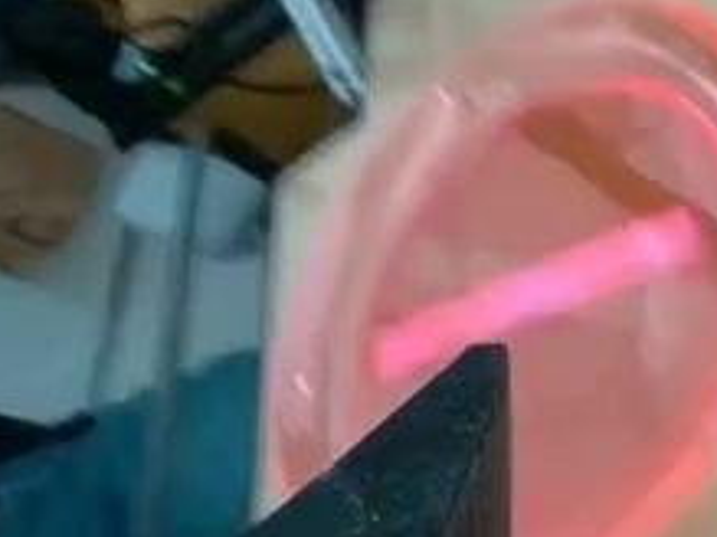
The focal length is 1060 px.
Q1. What depth would a depth sensor at the camera report for point column 18, row 44? I need it in centimeters. Answer in a sentence.
A1. In this image, the depth of point column 18, row 44 is roughly 79 centimeters.

Q2. what's the gap in depth from point column 525, row 381 to point column 142, row 270
I need it in centimeters. Answer in a sentence.
A2. The range offset of point column 142, row 270 beyond point column 525, row 381 is 243 centimeters.

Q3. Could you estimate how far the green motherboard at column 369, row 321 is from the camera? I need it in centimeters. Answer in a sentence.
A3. I can't find the green motherboard in this picture.

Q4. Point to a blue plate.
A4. The camera can't see the blue plate from here.

